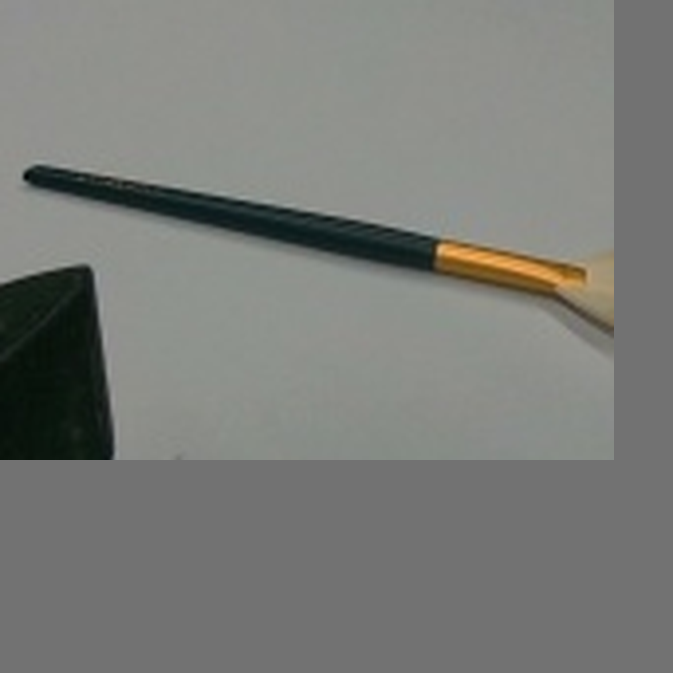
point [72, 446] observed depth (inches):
3
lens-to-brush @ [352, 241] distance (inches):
8
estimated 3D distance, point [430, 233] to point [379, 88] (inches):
3
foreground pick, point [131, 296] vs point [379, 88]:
point [131, 296]
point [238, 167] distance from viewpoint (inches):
9
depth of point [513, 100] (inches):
10
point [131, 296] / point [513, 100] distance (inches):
5
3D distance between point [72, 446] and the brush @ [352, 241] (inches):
5
